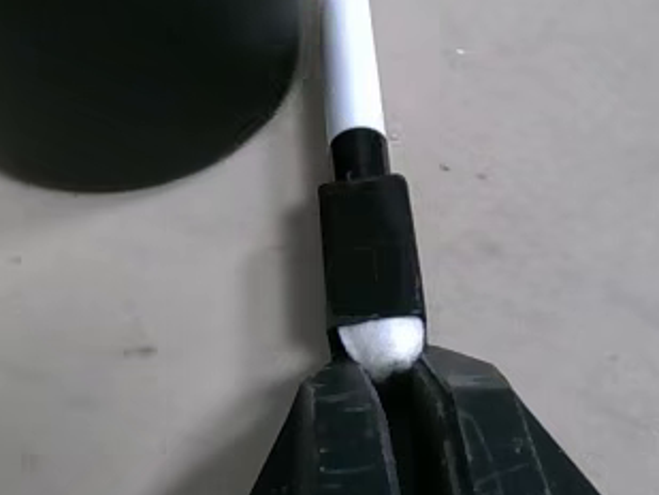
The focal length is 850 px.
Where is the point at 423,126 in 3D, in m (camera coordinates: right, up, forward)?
(0.015, 0.019, 0.137)

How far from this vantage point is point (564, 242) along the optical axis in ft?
0.406

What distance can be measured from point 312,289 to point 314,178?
0.067 feet

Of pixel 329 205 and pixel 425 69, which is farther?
pixel 425 69

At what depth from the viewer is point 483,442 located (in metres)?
0.073

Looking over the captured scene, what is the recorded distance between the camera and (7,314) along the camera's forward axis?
116 mm

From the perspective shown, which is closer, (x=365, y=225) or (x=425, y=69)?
(x=365, y=225)

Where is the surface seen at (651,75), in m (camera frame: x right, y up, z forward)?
(0.054, 0.029, 0.144)

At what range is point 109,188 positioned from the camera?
130 millimetres

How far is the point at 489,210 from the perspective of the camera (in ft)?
0.416

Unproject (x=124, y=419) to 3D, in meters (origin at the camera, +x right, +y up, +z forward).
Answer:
(-0.026, -0.022, 0.106)

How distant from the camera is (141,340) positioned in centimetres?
11.3

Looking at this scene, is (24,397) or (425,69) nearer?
(24,397)

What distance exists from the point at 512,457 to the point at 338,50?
82mm

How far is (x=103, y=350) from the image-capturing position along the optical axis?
11.2cm

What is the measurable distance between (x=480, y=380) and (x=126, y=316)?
0.054m

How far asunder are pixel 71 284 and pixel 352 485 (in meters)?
0.065

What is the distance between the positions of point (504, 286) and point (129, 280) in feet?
0.174

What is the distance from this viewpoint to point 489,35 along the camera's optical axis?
5.91 inches

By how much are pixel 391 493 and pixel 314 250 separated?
0.059 m

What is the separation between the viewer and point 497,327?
115 millimetres

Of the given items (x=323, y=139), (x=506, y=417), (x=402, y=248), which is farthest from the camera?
(x=323, y=139)

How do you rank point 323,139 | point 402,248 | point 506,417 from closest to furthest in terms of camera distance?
point 506,417 < point 402,248 < point 323,139
